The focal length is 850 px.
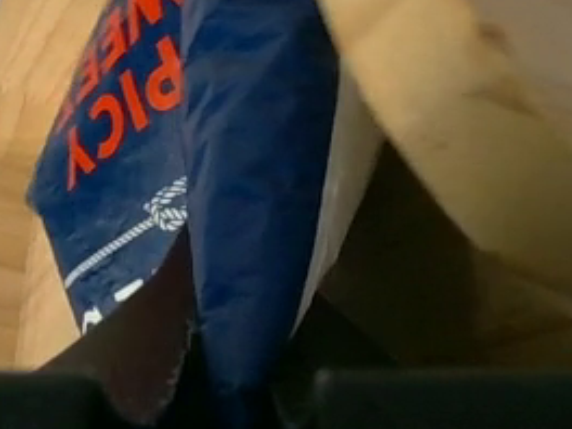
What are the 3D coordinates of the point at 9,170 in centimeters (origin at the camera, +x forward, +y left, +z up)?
(44.7, 14.8, 2.4)

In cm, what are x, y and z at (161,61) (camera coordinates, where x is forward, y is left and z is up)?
(13.6, 2.0, 2.5)

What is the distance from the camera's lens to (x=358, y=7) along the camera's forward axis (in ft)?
0.238

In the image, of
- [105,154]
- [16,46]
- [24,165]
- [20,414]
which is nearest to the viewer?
[20,414]

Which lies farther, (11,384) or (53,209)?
(53,209)

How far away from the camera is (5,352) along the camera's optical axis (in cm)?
41.3

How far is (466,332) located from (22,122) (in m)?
0.333

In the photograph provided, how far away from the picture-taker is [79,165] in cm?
15.4

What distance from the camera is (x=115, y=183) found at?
147 millimetres

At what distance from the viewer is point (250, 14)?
4.01 inches

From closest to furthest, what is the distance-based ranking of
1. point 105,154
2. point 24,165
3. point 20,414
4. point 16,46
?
point 20,414
point 105,154
point 16,46
point 24,165

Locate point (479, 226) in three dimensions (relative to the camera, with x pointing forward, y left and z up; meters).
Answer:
(0.072, -0.016, -0.001)

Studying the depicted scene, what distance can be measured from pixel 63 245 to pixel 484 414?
13.2 cm

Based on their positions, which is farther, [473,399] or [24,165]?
[24,165]

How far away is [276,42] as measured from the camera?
99mm

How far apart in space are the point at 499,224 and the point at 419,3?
0.019m

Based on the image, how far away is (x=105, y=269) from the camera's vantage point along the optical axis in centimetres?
14.8

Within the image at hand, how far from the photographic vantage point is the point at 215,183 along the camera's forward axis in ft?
0.318

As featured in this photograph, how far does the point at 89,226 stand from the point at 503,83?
0.102 m

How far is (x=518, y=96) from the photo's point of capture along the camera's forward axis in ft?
0.215

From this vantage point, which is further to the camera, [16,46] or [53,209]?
[16,46]
